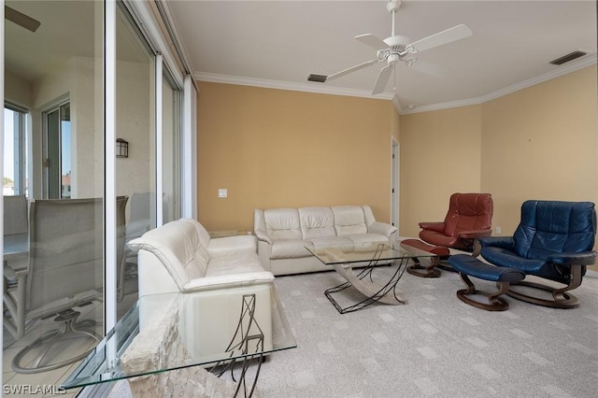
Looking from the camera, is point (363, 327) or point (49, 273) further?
point (363, 327)

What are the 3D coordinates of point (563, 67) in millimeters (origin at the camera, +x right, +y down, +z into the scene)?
(3745, -1856, 3674)

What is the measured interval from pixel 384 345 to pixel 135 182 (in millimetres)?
2372

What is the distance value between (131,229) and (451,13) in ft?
11.7

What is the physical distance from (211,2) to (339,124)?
9.03 ft

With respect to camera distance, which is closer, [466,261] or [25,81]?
[25,81]

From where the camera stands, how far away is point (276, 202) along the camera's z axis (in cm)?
436

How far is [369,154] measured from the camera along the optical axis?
4.82m

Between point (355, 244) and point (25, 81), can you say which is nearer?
point (25, 81)

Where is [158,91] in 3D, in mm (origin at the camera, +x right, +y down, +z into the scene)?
(-1411, -1083, 2607)

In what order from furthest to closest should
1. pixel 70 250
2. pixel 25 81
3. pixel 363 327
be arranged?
1. pixel 363 327
2. pixel 70 250
3. pixel 25 81

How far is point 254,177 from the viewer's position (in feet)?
13.9

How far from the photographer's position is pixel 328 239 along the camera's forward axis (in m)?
3.75

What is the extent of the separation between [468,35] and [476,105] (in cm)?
379

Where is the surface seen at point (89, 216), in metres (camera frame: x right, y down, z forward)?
(-1.23, 0.10, 1.52)

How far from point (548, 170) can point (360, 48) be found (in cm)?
349

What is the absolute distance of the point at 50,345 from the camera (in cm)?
133

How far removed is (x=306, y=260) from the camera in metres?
3.56

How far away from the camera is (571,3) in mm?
2395

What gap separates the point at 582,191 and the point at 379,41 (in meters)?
3.79

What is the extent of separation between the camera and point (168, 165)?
3.06 meters

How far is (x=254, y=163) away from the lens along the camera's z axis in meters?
4.24

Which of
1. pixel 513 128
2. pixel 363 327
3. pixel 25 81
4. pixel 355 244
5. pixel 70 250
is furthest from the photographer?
pixel 513 128
